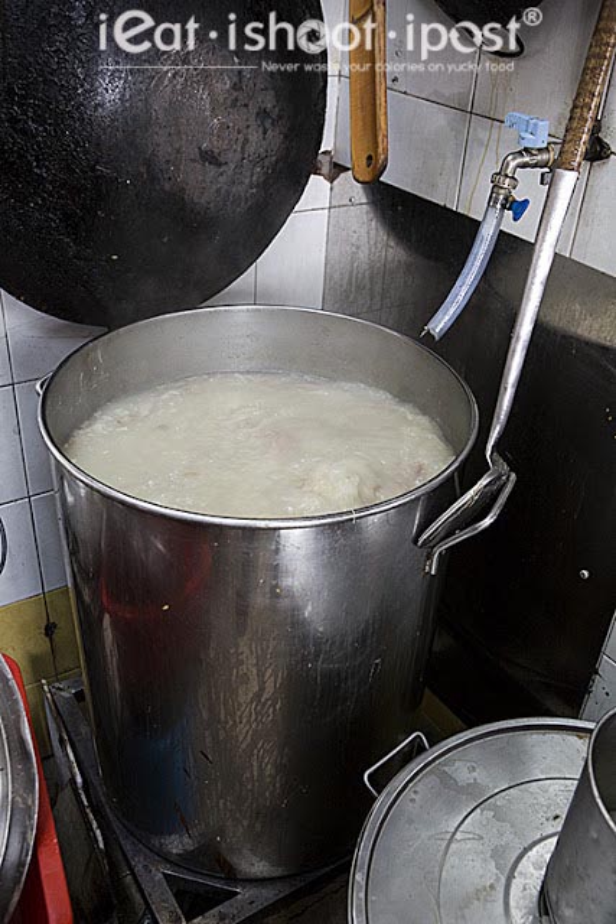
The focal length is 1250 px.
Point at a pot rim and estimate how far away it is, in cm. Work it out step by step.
Pixel: (258, 521)
Endpoints: (42, 435), (475, 439)
Size in the image = √((475 - 42)² + (439 - 435)²) = 433 px
Real size ≈ 42.8 cm
Distance from the camera = focal length × real size / size in the image = 1250 × 42.8 / 433 = 123.6 cm
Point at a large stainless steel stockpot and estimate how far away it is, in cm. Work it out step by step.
Pixel: (248, 605)
Endpoints: (244, 874), (257, 306)
Size in the image = √((257 - 244)² + (874 - 306)²) = 568 px
Real size ≈ 61.8 cm
Distance from the camera = focal length × real size / size in the image = 1250 × 61.8 / 568 = 136.0 cm
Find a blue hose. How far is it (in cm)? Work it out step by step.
Pixel: (469, 273)
Endpoints: (436, 340), (504, 204)
Size in the image = √((504 - 436)² + (340 - 204)²) = 152 px
Real size ≈ 17.3 cm
Distance from the camera = focal length × real size / size in the image = 1250 × 17.3 / 152 = 142.3 cm
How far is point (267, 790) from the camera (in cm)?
140.2
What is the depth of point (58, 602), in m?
1.867
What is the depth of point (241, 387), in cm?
163.2
